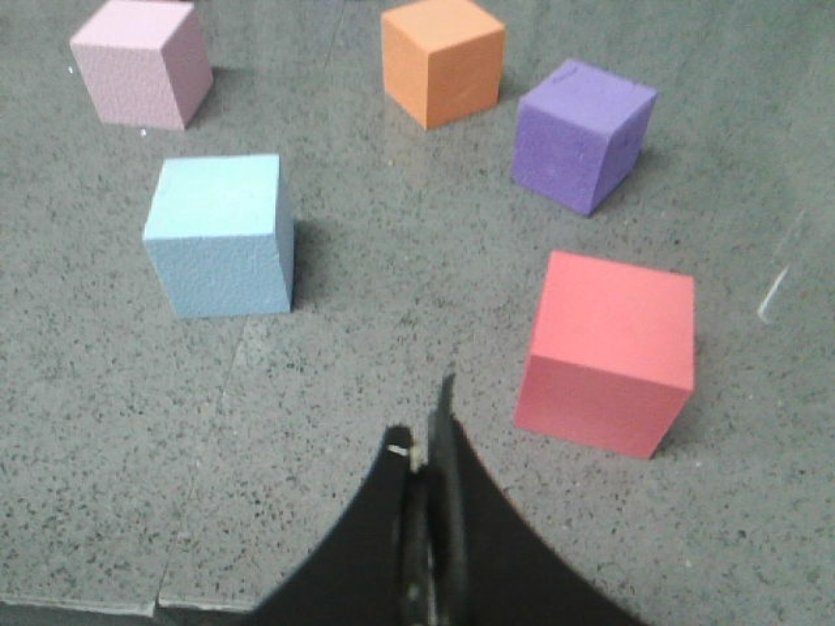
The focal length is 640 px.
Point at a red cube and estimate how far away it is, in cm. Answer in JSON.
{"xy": [609, 378], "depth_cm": 24.9}
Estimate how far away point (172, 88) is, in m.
0.422
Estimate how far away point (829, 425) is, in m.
0.299
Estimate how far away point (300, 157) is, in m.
0.426
